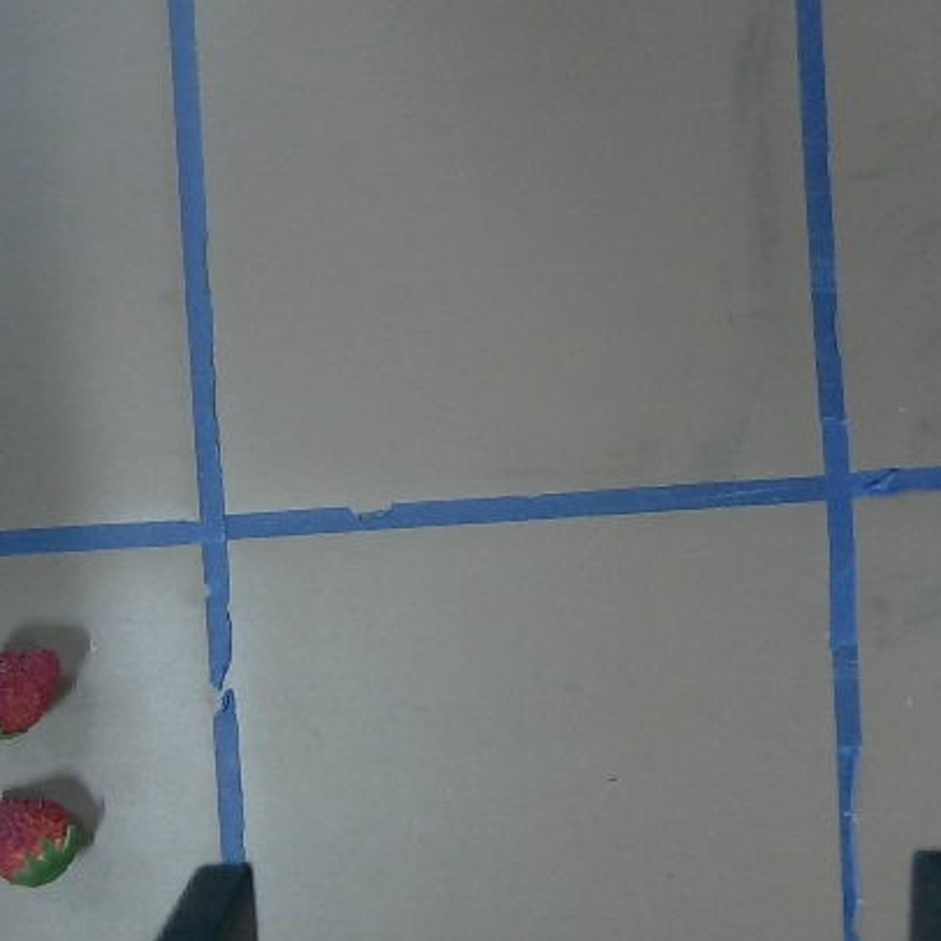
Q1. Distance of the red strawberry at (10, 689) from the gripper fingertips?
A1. 0.302 metres.

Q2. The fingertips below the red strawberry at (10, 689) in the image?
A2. Yes.

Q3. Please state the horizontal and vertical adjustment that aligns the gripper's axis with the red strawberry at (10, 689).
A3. Left 0.192 metres, down 0.038 metres.

